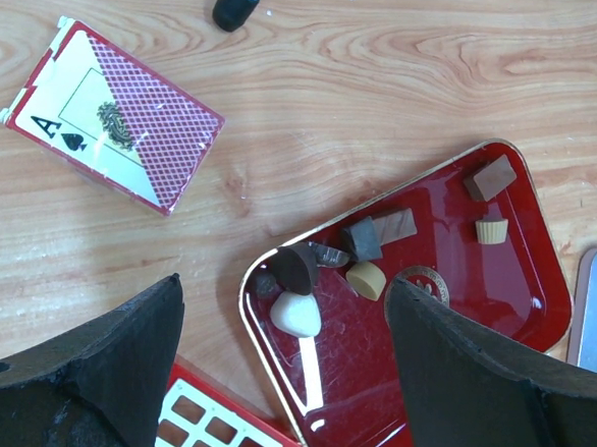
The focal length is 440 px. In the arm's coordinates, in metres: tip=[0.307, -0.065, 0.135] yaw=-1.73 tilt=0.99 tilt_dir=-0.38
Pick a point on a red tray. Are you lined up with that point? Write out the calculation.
Red tray: pixel (333, 374)
Spot straight below the gripper: (219, 274)
Error right in the image: about 0.077 m
Error up in the image: about -0.066 m
Image right, in the arm's axes = (cos(yaw), sin(yaw)) = (cos(-1.73), sin(-1.73)) = (-0.159, -0.987)
Image up, in the arm's axes = (-sin(yaw), cos(yaw)) = (0.987, -0.159)
Move = error right * image right + error up * image up = 0.077 * (-0.159, -0.987) + (-0.066) * (0.987, -0.159) = (-0.077, -0.066) m
Target = tip + move = (0.307, -0.065) + (-0.077, -0.066) = (0.230, -0.131) m
Length of the move = sqrt((-0.077)^2 + (-0.066)^2) = 0.101 m
Lined up (within 0.02 m)? 0.101 >= 0.02, so no
